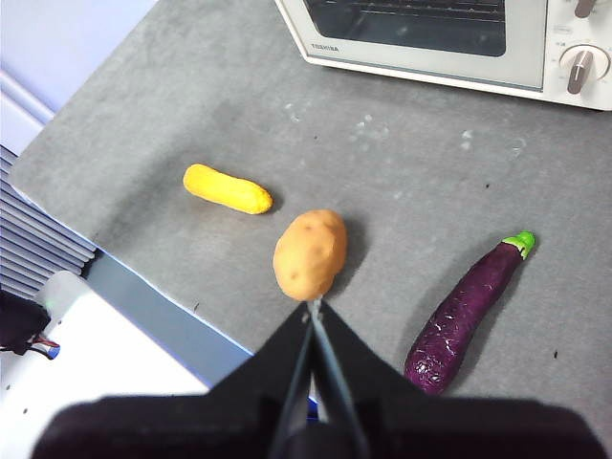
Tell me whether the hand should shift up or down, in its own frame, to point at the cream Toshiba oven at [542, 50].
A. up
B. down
A
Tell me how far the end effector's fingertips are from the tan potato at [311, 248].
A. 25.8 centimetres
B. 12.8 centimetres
A
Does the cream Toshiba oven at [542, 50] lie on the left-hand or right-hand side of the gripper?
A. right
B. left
A
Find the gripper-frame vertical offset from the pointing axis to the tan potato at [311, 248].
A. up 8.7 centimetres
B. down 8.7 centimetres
B
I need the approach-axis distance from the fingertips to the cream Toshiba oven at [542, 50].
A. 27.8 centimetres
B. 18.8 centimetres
A
